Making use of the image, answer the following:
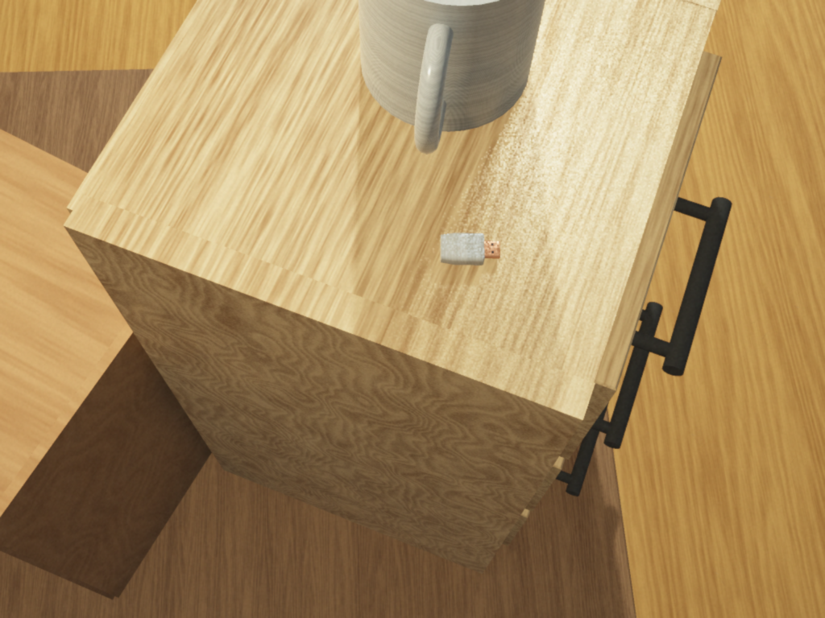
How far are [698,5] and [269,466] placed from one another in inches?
17.39

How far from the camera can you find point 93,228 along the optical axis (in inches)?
15.82

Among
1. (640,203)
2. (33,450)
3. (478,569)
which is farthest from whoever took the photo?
(478,569)

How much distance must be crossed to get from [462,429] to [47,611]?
477mm

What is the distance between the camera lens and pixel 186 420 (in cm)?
70.7

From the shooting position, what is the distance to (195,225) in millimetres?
404

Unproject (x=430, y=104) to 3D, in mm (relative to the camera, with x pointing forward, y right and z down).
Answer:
(357, 7, -79)

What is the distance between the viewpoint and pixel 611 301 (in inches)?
15.53

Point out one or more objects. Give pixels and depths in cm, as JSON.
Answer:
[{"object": "mug", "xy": [475, 63], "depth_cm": 38.5}]

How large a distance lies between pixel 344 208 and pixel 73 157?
23.75 inches

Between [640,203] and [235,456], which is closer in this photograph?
[640,203]

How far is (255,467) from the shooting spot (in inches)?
28.65

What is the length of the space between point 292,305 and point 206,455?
43.9cm

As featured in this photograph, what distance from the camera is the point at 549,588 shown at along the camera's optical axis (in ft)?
2.501

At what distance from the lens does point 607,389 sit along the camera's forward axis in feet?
1.319

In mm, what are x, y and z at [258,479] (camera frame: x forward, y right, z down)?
(771, -128, 142)

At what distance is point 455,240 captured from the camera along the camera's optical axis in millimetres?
397

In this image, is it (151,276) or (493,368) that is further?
(151,276)
